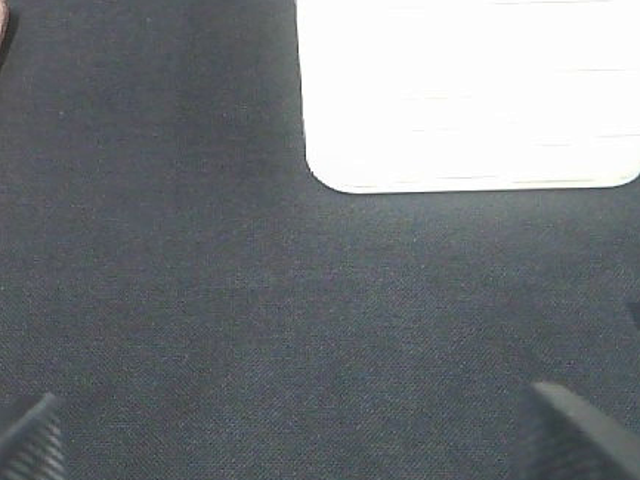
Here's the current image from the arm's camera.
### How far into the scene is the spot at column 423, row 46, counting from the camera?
0.370 meters.

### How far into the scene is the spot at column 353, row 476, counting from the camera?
0.362 meters.

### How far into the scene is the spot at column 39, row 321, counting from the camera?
0.410 meters.

